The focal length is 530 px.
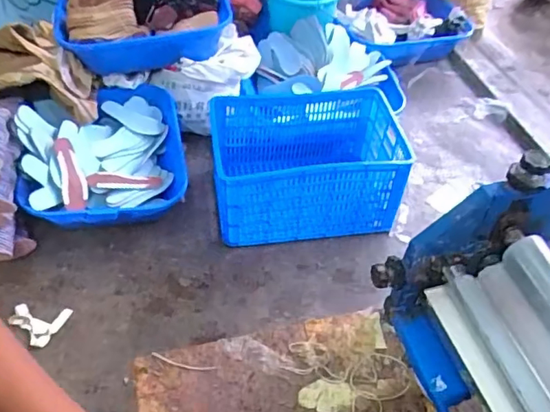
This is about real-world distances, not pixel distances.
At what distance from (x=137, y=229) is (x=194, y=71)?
609 millimetres

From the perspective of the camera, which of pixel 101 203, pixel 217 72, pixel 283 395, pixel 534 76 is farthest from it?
pixel 534 76

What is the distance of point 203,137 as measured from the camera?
2.015 metres

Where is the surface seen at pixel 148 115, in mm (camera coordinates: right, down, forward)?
(-462, -331, 1929)

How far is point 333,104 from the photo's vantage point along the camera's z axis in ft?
6.094

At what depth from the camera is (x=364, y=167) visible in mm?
1587

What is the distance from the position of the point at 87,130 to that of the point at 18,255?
517 mm

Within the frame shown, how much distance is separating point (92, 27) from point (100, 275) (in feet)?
2.759

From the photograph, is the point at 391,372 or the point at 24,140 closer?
the point at 391,372

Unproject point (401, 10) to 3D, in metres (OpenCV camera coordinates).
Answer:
(0.632, -0.981, 2.686)

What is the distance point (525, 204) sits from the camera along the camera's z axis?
624 mm

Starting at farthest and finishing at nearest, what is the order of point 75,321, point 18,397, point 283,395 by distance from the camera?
1. point 75,321
2. point 283,395
3. point 18,397

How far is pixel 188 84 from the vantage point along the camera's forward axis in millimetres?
1926

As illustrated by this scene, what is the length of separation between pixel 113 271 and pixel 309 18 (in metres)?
1.261

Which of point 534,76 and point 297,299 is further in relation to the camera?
point 534,76

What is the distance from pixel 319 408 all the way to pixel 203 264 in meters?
1.024

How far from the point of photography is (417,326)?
2.301ft

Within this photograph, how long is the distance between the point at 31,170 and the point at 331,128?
1009 millimetres

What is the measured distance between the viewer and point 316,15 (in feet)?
7.142

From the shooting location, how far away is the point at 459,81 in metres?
2.459

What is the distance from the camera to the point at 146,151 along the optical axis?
1.815 metres

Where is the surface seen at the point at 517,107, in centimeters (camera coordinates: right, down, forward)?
(102.2, -41.6, 225.2)

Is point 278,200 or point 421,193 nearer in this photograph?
point 278,200
